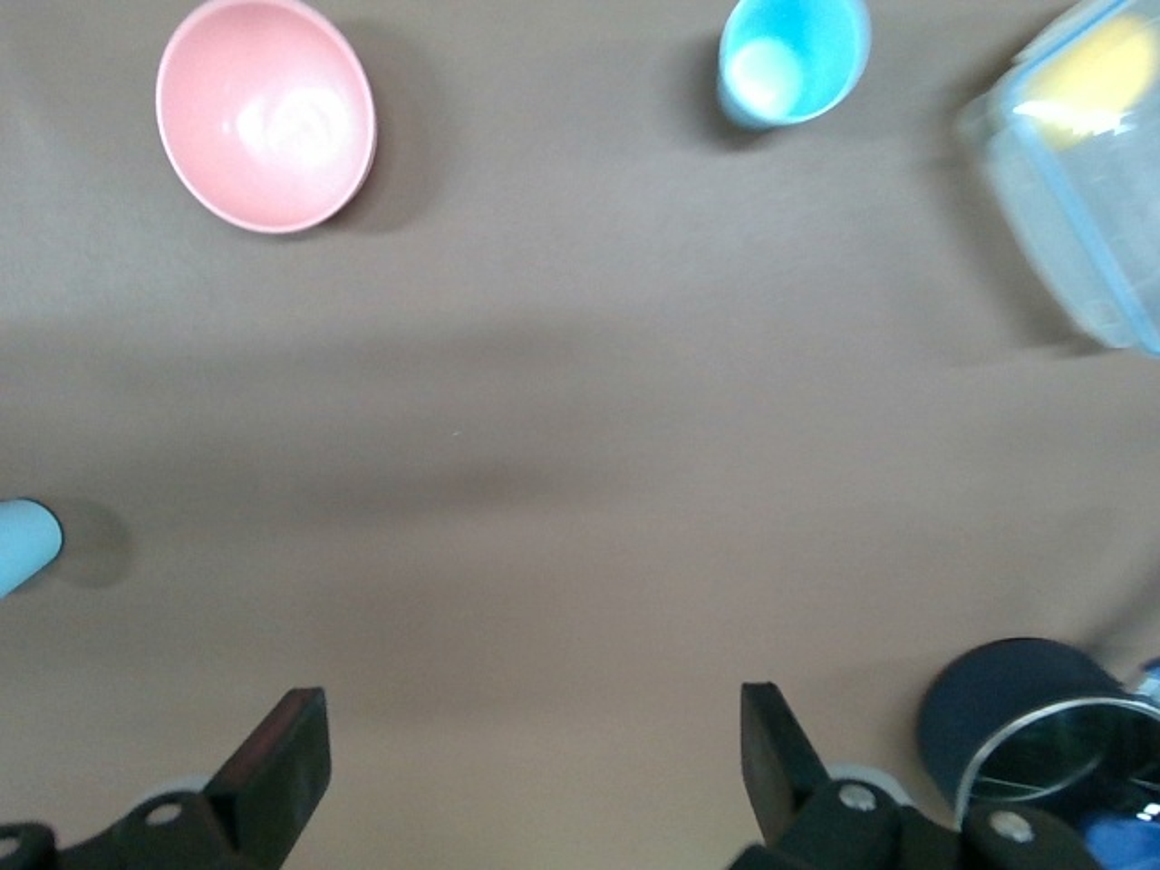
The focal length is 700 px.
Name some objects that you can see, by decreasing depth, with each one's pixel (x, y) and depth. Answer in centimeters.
- light blue cylindrical object: [31, 537], 52.6 cm
- dark blue mug: [1124, 720], 50.6 cm
- pink bowl: [265, 111], 45.7 cm
- light blue cup: [782, 62], 44.3 cm
- clear plastic container: [1068, 140], 39.7 cm
- yellow object: [1092, 87], 39.3 cm

